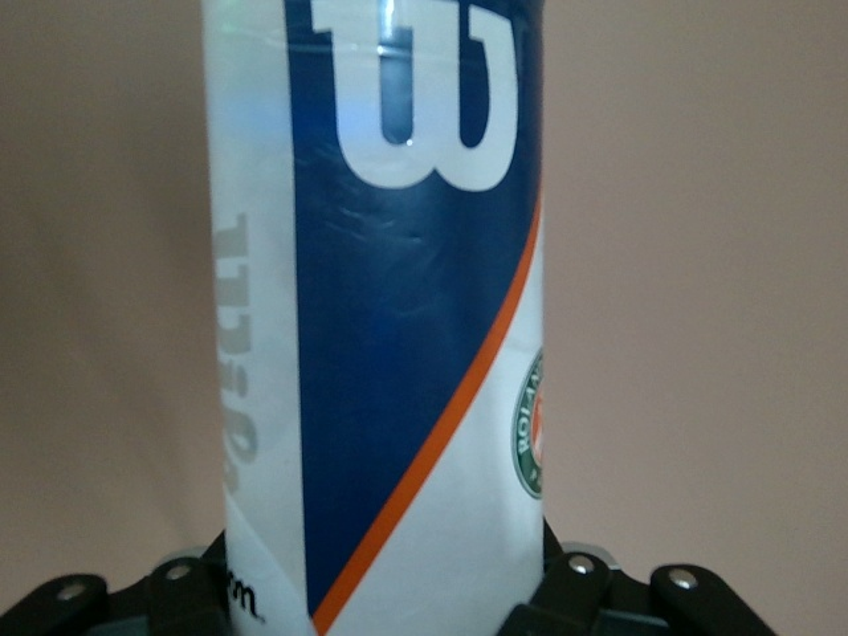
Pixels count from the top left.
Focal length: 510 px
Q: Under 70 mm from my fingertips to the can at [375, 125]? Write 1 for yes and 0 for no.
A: 0
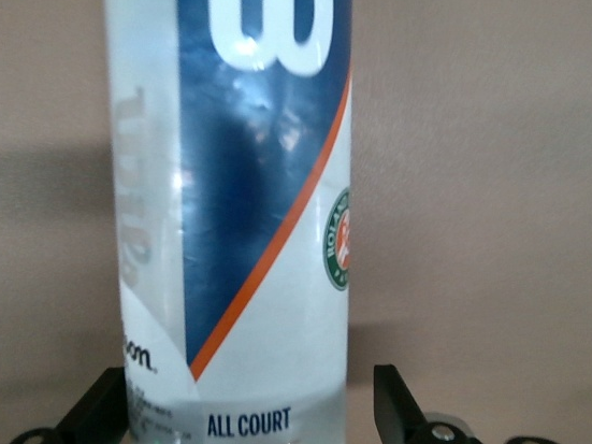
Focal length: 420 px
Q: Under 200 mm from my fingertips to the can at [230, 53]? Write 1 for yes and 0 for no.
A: 1
